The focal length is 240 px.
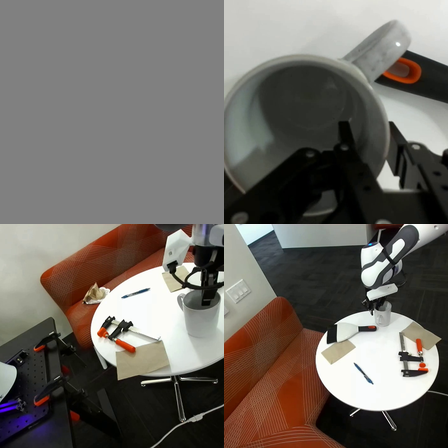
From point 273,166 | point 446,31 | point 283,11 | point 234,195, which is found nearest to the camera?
point 273,166

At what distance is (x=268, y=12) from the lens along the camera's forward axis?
0.216 meters

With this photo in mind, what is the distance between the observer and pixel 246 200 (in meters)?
0.086

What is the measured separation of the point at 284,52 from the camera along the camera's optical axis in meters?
0.227

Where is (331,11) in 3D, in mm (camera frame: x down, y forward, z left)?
(-94, 221, 5)

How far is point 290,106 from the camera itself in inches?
8.30

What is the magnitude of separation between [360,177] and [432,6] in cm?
20.2

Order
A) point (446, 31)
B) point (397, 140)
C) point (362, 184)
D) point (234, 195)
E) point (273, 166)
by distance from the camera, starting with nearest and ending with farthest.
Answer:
1. point (362, 184)
2. point (397, 140)
3. point (273, 166)
4. point (446, 31)
5. point (234, 195)

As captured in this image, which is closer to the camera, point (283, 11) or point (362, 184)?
point (362, 184)

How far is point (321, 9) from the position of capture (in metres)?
0.220

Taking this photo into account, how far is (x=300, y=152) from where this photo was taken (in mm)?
118

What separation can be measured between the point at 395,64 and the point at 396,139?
0.320ft

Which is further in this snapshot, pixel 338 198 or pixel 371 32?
pixel 371 32

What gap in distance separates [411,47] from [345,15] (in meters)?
0.073

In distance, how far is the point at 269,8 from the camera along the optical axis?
0.215 m

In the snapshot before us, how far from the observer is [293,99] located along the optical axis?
8.32 inches

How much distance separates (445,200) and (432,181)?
12mm

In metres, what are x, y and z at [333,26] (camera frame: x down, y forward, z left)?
(-0.082, 0.225, 0.003)

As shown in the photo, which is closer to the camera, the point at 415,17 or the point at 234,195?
the point at 415,17

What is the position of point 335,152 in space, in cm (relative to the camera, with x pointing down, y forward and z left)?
(2.1, 12.4, 0.0)

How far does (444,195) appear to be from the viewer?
0.085 m

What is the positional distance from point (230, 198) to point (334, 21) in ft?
3.632

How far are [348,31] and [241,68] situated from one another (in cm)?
11.0
